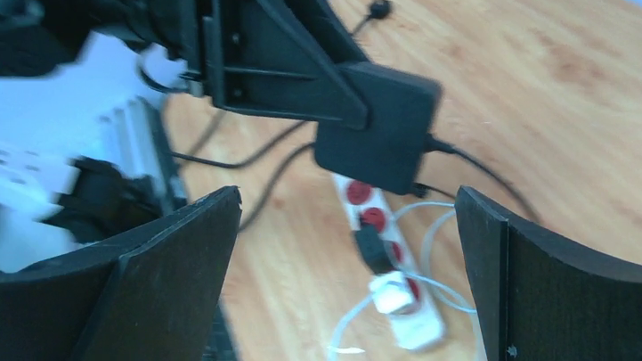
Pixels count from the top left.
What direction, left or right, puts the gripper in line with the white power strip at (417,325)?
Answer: Right.
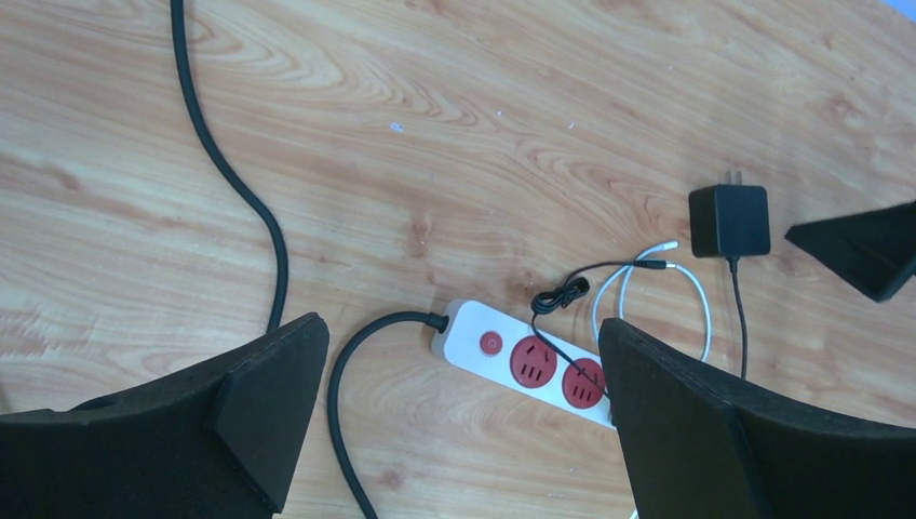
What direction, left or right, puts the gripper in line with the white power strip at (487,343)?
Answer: Right.
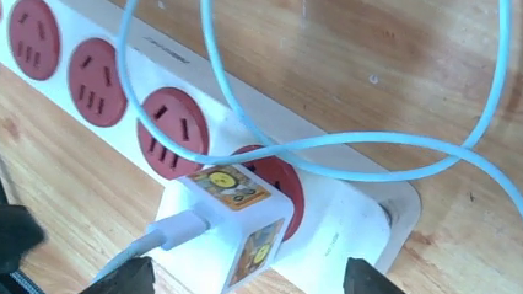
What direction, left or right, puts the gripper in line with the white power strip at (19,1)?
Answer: Left.
